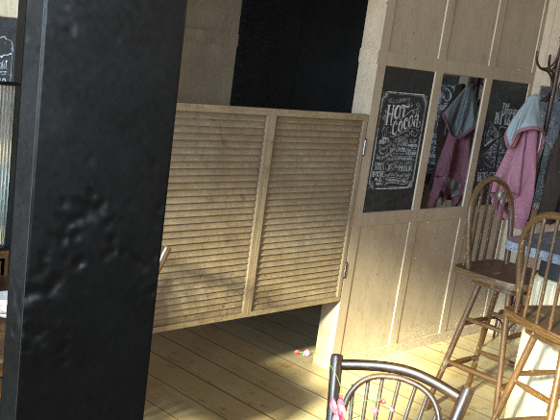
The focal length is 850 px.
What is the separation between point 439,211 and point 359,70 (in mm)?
1095

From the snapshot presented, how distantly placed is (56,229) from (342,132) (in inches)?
159

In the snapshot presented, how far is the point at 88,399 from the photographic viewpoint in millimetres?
276

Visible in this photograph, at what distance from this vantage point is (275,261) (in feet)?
13.5

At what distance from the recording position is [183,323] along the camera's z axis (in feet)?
12.3

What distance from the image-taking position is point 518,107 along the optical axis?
5.40m

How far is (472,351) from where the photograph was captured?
208 inches

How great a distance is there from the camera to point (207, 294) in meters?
3.84

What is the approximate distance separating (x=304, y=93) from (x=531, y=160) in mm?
1721

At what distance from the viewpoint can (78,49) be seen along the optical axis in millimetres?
246

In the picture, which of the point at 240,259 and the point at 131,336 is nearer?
the point at 131,336

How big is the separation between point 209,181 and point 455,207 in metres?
1.99

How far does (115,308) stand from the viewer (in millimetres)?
276

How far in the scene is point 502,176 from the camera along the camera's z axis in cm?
517

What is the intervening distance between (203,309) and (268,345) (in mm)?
1122

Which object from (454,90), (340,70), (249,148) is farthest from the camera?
(340,70)

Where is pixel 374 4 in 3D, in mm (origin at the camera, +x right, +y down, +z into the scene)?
(467, -1030, 4315)

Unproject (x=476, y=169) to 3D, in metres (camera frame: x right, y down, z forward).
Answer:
(1.20, -0.24, 5.22)

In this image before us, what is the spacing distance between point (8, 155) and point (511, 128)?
316 cm

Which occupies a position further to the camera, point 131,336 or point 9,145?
point 9,145

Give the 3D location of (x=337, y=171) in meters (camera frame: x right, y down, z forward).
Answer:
(0.29, -0.19, 4.29)

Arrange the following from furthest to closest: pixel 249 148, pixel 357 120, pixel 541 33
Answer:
pixel 541 33
pixel 357 120
pixel 249 148

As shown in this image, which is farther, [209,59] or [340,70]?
[340,70]
